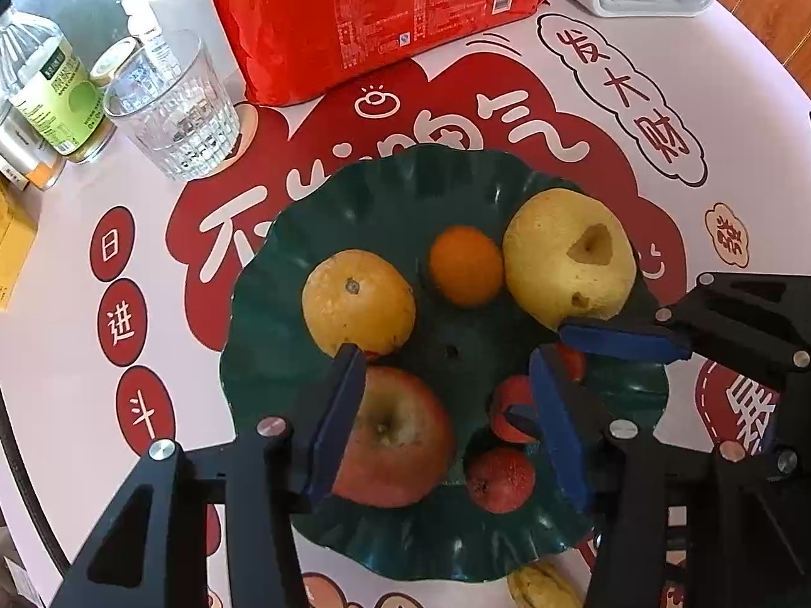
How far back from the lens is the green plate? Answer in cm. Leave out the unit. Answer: 21.6
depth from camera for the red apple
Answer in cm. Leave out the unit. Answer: 13.9
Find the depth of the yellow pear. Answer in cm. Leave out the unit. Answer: 16.7
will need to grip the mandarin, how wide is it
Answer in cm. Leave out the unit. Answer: 3.6
